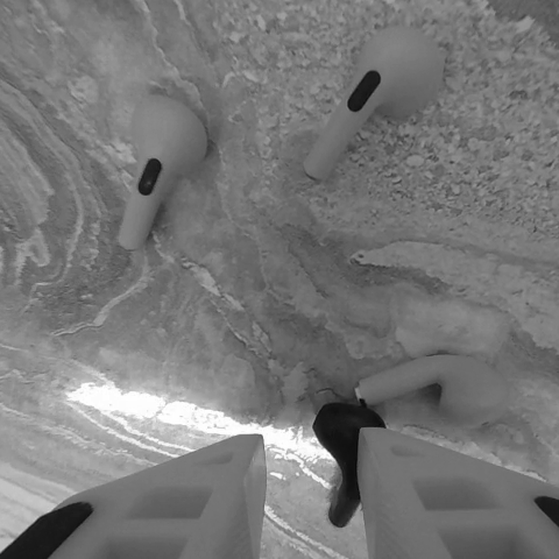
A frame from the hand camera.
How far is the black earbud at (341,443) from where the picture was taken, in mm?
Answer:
104 mm
